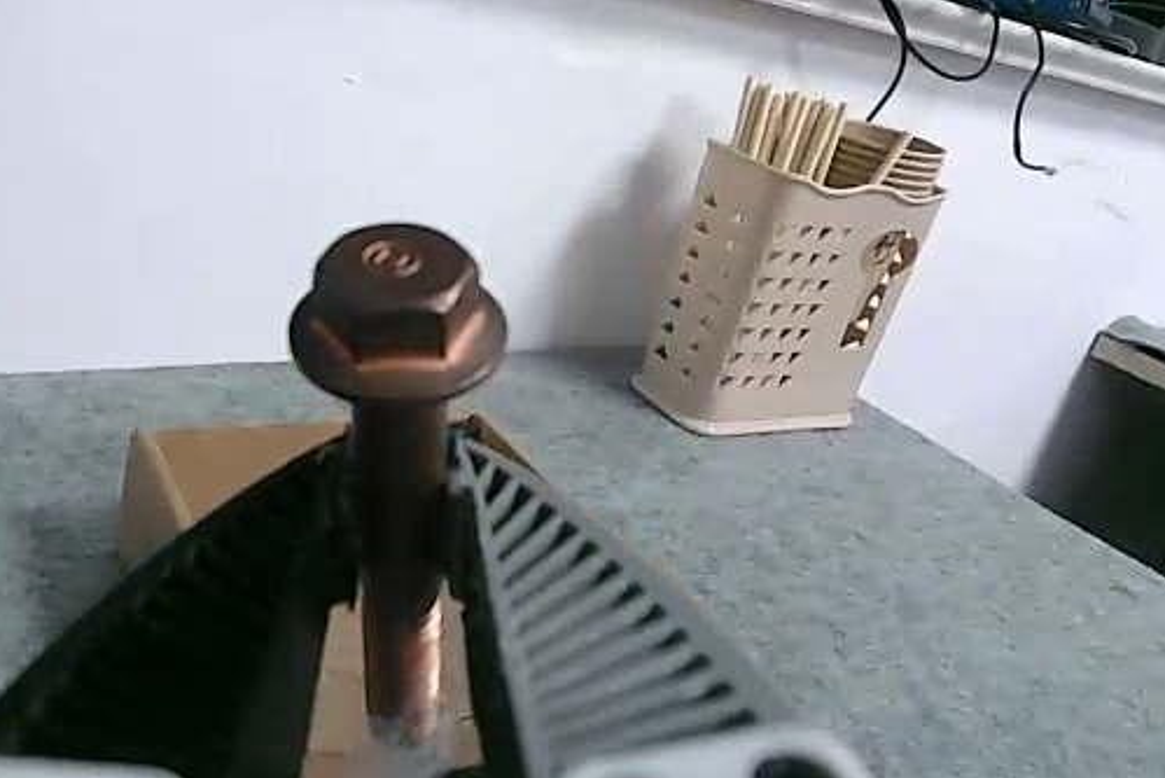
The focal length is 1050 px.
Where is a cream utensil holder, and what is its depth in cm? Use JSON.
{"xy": [790, 290], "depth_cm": 62.3}
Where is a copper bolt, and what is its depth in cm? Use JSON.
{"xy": [398, 321], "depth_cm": 9.6}
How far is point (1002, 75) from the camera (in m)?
0.855
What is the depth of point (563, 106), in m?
0.638
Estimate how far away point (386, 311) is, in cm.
9.6
